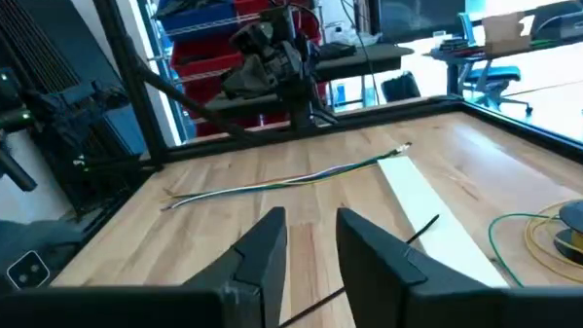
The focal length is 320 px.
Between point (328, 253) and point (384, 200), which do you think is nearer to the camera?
point (328, 253)

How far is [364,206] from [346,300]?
0.16 meters

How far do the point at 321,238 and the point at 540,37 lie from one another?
2.47 metres

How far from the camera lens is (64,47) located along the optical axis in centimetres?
201.0

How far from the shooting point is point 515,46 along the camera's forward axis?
80.64 inches

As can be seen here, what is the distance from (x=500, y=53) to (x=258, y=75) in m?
2.12

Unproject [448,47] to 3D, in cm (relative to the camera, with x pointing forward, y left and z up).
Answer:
(232.6, -114.1, 85.1)

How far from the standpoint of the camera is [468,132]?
590mm

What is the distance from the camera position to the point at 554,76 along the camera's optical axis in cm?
279.6

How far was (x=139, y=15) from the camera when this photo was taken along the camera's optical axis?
2.75m

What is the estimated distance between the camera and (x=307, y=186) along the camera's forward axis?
1.669ft

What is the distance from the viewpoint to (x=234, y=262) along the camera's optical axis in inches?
2.57

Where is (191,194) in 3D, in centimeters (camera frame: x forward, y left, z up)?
(55.7, 17.9, -5.4)

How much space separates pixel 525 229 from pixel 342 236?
0.34m

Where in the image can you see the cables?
(293, 181)

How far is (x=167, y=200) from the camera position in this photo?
1.816 ft

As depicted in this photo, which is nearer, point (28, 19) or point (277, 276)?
point (277, 276)

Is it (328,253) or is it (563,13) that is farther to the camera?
(563,13)
